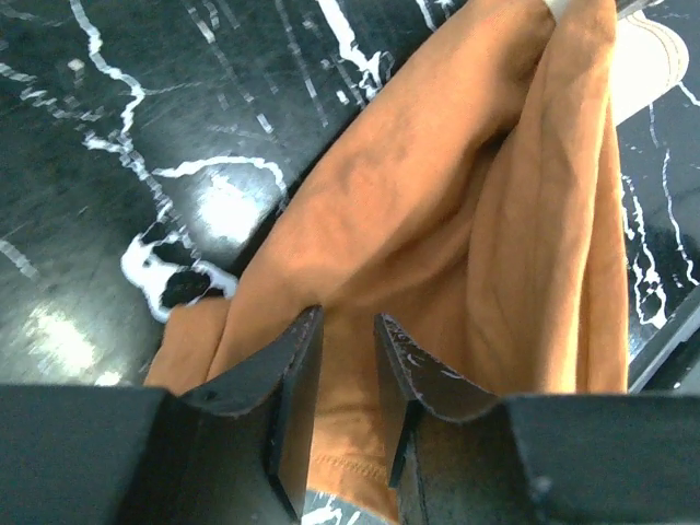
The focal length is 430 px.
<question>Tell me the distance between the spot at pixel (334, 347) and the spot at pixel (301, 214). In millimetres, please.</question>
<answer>roughly 50 millimetres</answer>
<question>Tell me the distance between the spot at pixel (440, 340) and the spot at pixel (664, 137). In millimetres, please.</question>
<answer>roughly 179 millimetres</answer>
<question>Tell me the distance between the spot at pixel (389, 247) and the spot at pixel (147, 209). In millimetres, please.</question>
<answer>roughly 78 millimetres</answer>
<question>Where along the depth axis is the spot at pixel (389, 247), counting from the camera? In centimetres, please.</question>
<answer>roughly 14.7 centimetres</answer>
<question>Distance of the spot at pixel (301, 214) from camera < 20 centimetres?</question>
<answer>yes</answer>
